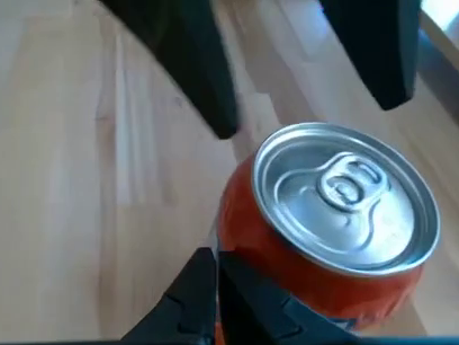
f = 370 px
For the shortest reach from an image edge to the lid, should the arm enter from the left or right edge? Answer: right
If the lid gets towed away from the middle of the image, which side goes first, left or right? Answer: right
